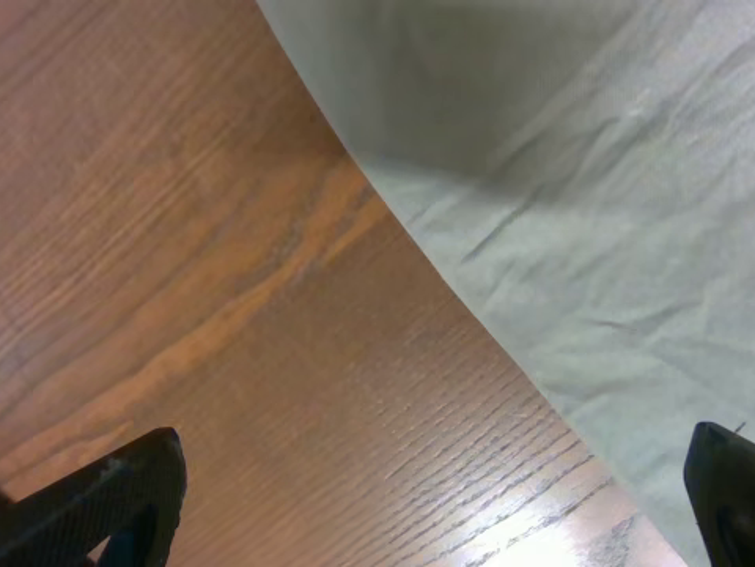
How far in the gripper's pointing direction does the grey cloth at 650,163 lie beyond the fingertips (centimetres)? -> The grey cloth at 650,163 is 14.0 cm ahead.
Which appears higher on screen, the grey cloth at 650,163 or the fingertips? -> In the photo, the grey cloth at 650,163 appears higher than the fingertips.
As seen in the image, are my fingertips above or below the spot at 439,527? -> In the image, the fingertips are above the spot at 439,527.
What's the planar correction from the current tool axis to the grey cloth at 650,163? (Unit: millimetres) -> The in-plane displacement from the gripper axis to the grey cloth at 650,163 amounts to 89 mm right and 29 mm up.
